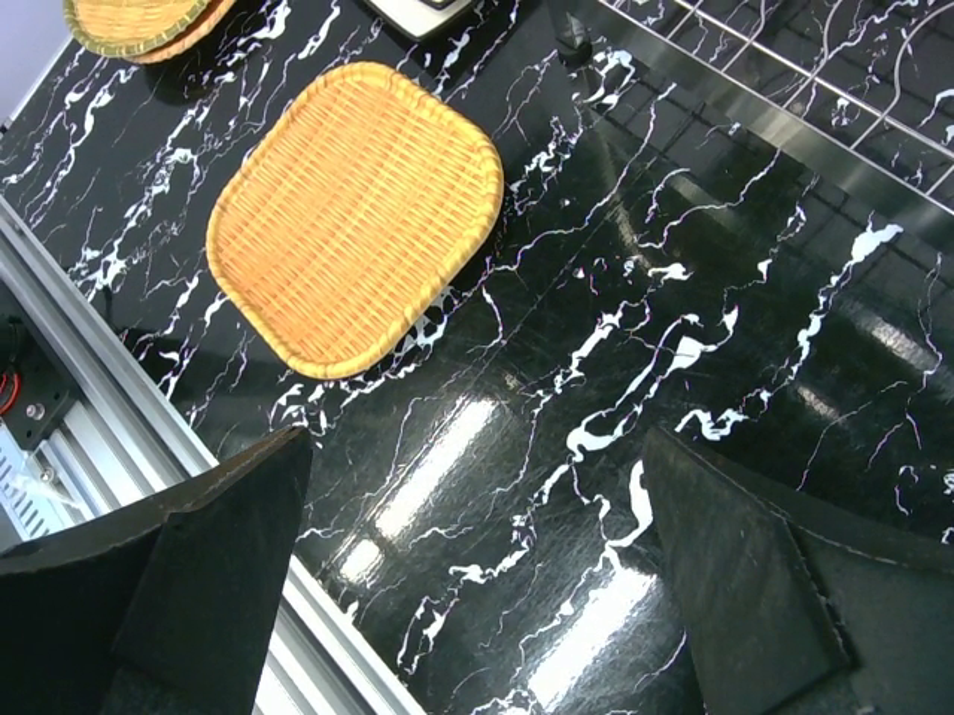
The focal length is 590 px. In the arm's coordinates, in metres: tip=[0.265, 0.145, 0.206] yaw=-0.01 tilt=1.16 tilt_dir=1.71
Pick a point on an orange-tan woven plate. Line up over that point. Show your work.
Orange-tan woven plate: at (368, 194)
Spot straight below the gripper: (595, 483)
Error right in the image ≈ -0.147 m
Error up in the image ≈ 0.206 m
Image right, in the arm's axes = (cos(yaw), sin(yaw)) = (cos(-0.01), sin(-0.01)) = (1.000, -0.010)
Image up, in the arm's axes = (-sin(yaw), cos(yaw)) = (0.010, 1.000)
Move = error right × image right + error up × image up = -0.147 × (1.000, -0.010) + 0.206 × (0.010, 1.000) = (-0.145, 0.207) m
New position = tip + move = (0.265, 0.145) + (-0.145, 0.207) = (0.120, 0.352) m
Distance to move = √((-0.145)² + 0.207²) = 0.253 m
Lined up before moving (within 0.02 m)? 0.253 ≥ 0.02, so no
